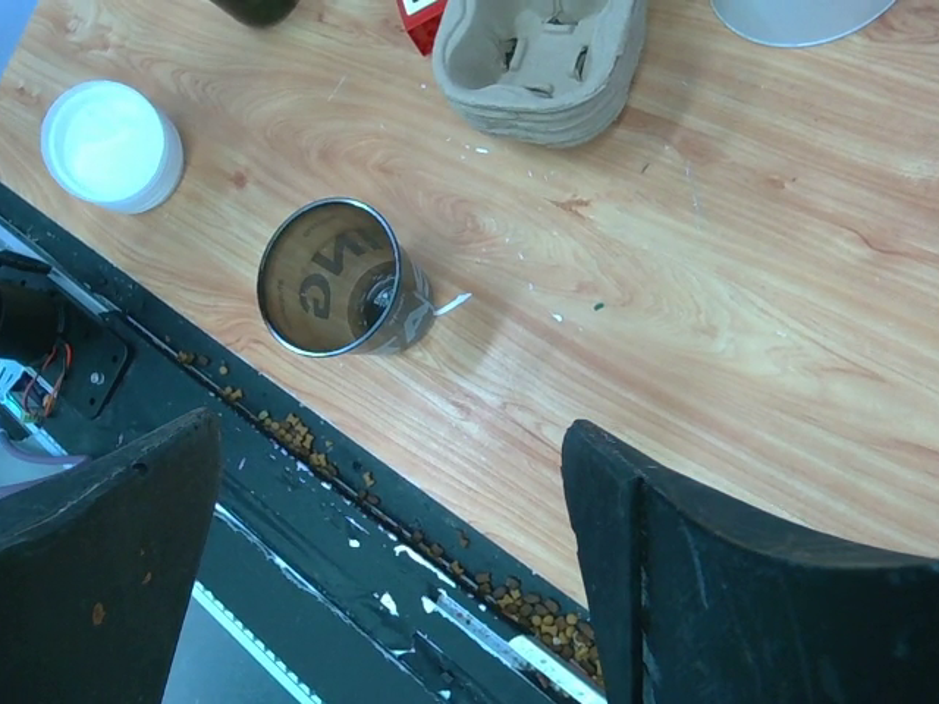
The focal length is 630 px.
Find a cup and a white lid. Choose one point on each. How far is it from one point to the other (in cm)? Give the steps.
Cup: pixel (345, 304), depth ~ 38.6 cm
White lid: pixel (103, 132), depth ~ 48.7 cm
Difference in the image plane ~ 24.5 cm
Depth difference = 48.7 - 38.6 = 10.1 cm
Total distance = sqrt(difference in the image plane**2 + depth difference**2) = sqrt(24.5**2 + 10.1**2) = 26.5 cm
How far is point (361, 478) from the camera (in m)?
0.442
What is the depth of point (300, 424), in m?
0.461
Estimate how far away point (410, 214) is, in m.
0.434
